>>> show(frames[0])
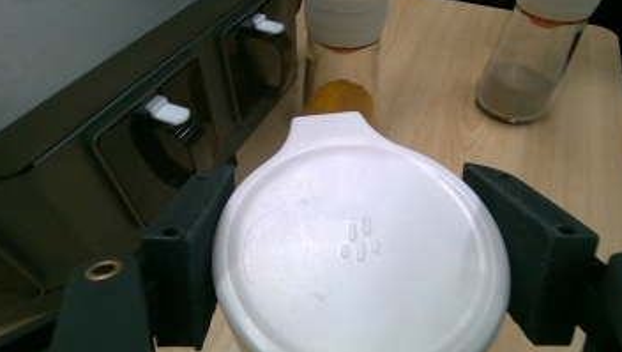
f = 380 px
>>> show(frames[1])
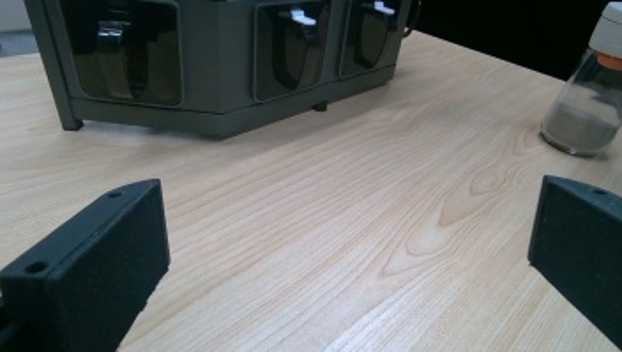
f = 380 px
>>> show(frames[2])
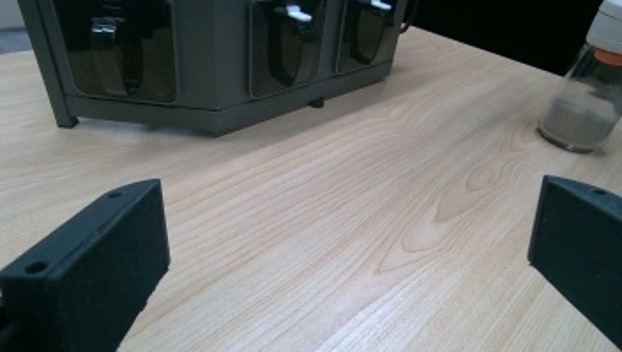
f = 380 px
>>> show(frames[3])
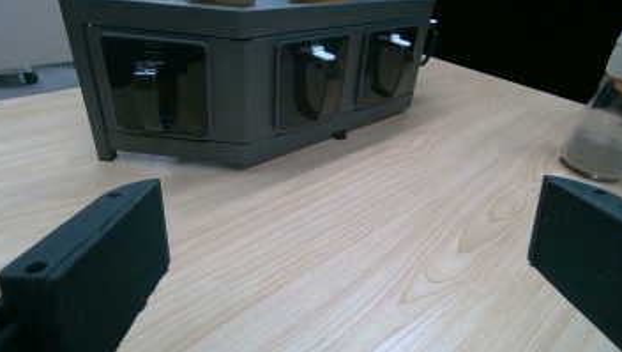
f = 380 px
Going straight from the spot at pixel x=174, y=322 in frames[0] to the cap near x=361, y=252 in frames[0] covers 4.1 cm.
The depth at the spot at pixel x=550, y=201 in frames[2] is 9.3 cm.
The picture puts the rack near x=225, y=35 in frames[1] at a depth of 31.9 cm.
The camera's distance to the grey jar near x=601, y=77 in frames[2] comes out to 39.7 cm.
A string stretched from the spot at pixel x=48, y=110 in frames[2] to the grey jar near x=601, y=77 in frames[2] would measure 57.4 cm.
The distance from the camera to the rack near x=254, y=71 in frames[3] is 34.3 cm.
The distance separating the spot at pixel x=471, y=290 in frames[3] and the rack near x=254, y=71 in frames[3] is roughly 25.3 cm.
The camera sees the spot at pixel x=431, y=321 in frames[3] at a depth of 25.9 cm.
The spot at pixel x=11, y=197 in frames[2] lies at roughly 28.4 cm from the camera.
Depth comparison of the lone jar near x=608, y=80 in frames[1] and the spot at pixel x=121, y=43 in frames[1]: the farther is the lone jar near x=608, y=80 in frames[1].
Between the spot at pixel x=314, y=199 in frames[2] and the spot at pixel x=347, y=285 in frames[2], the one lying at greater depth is the spot at pixel x=314, y=199 in frames[2].
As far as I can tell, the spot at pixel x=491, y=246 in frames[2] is 29.7 cm from the camera.
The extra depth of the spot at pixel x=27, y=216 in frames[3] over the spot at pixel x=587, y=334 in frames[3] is 5.8 cm.
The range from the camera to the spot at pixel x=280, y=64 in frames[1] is 37.4 cm.
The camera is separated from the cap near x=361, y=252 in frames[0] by 8.3 cm.
